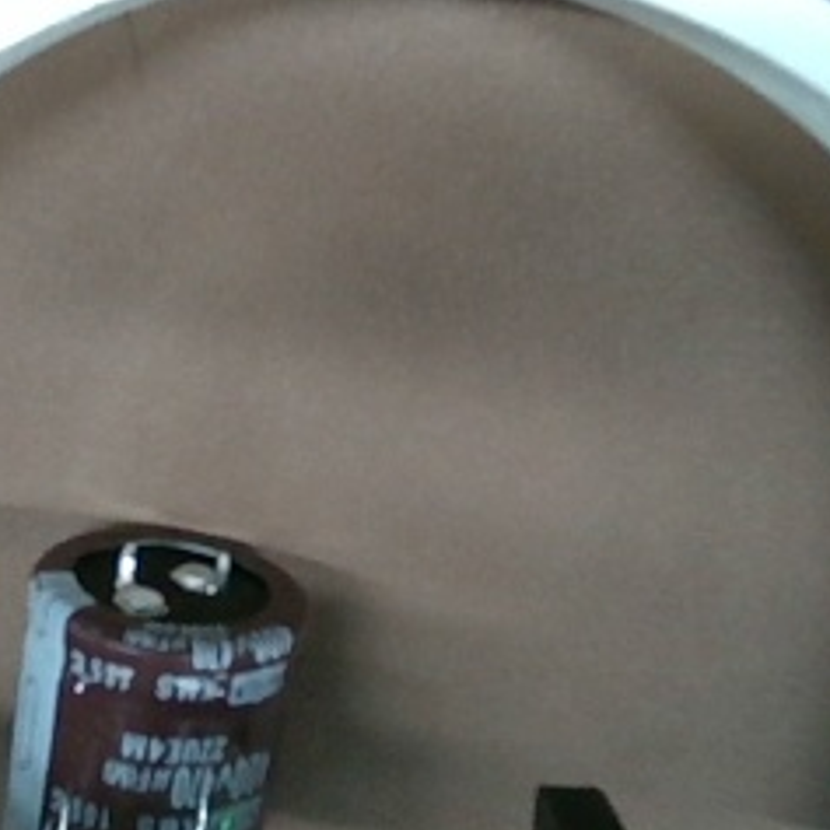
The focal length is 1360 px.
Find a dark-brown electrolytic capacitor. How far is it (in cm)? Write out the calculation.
Position in the image: (145, 772)
Opposite edges: (13, 752), (264, 798)
Apparent size = √((264 - 13)² + (798 - 752)²) = 255 px
Physical size ≈ 2.7 cm
Depth = focal length × physical size / apparent size = 1360 × 2.7 / 255 = 14.4 cm
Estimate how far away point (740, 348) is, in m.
0.15
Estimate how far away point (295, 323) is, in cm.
15.4
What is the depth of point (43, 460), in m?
0.16
